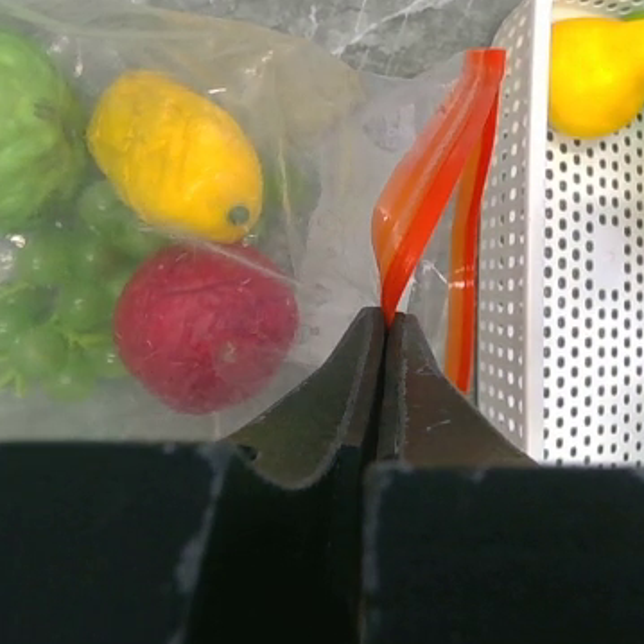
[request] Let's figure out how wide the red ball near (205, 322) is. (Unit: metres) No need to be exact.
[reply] 0.07 m
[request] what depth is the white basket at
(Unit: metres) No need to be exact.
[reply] 0.44 m
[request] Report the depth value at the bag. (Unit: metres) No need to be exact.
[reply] 0.28 m
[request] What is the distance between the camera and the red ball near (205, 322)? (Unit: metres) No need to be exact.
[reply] 0.26 m
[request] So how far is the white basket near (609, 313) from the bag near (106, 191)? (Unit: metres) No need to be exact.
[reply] 0.30 m
